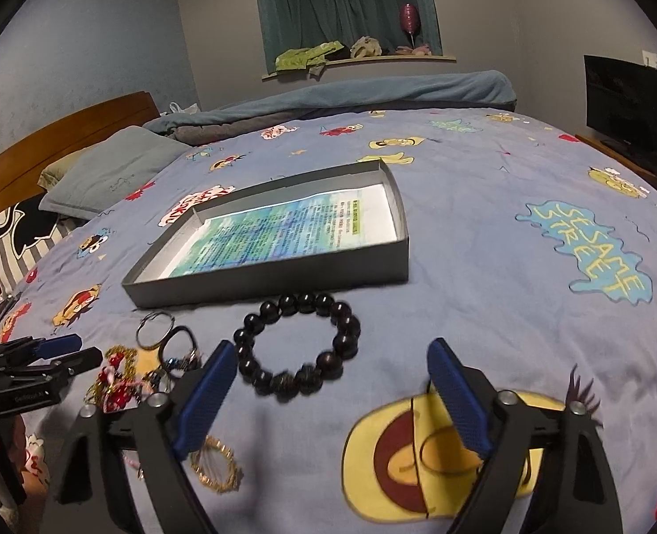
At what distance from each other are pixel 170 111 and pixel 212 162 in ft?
4.92

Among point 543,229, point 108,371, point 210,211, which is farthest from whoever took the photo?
point 210,211

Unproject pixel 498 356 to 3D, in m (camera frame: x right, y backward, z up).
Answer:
(0.097, -0.127, -0.051)

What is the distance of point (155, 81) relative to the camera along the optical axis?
137.6cm

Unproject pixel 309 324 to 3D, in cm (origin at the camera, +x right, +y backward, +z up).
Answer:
(-1.3, -18.1, -3.9)

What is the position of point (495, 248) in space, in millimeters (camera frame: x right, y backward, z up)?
(144, -203, 17)

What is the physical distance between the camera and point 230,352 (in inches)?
4.04

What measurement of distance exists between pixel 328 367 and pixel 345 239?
5.68 inches

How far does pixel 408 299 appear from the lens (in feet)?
0.59

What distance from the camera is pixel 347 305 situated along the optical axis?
0.576 feet

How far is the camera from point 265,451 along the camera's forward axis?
0.12 m

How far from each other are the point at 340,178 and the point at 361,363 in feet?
0.85

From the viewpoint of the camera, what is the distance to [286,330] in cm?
18.1

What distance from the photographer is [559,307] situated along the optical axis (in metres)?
0.14

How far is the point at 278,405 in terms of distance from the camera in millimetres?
138

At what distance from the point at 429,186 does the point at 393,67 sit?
2.10m

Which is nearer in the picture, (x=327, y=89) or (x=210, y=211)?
(x=210, y=211)

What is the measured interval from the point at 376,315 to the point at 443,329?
44mm

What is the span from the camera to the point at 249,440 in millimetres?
128

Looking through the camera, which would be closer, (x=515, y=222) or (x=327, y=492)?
(x=327, y=492)

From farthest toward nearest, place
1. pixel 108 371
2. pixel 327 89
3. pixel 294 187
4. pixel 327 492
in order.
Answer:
pixel 327 89 → pixel 294 187 → pixel 108 371 → pixel 327 492

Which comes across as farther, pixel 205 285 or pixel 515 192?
pixel 515 192

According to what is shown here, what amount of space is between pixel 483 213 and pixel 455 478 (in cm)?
24.6
